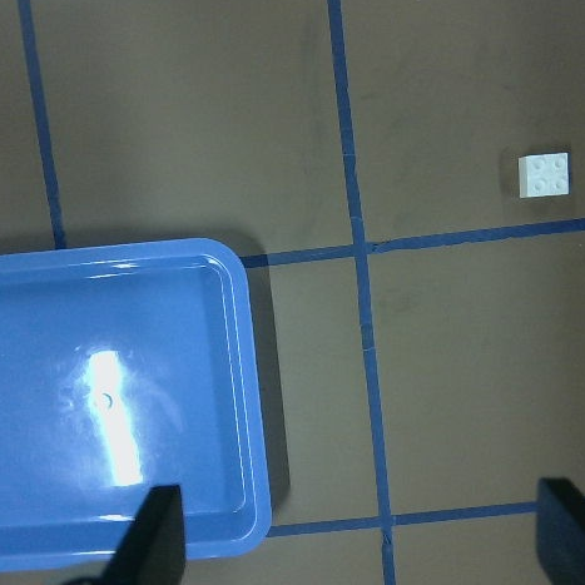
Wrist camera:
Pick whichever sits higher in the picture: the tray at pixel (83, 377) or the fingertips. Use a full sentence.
The tray at pixel (83, 377) is higher in the picture.
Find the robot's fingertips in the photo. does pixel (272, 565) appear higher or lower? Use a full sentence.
In the photo, pixel (272, 565) appears lower than the robot's fingertips.
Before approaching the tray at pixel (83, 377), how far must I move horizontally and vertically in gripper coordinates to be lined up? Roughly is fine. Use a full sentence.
Aligning the claw with the tray at pixel (83, 377) in the gripper's frame takes 21 cm left and 6 cm down.
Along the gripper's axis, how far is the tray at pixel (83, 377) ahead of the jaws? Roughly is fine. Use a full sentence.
Along where the gripper points, the separation between its tips and the tray at pixel (83, 377) is 33 cm.
